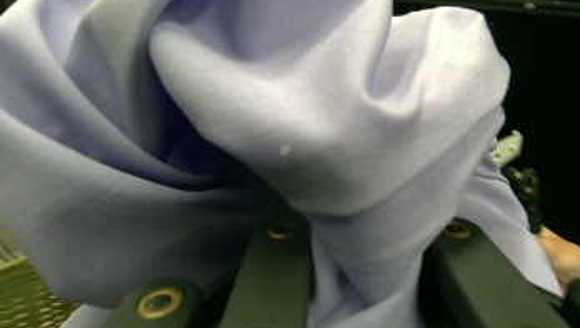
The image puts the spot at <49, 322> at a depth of 38.3 cm.
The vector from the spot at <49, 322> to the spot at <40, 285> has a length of 4.1 cm.
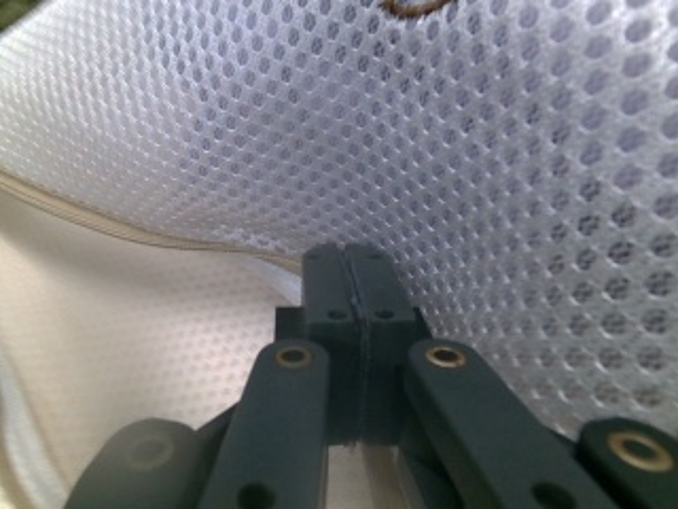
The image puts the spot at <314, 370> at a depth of 6.8 cm.
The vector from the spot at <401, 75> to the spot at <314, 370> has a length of 5.7 cm.
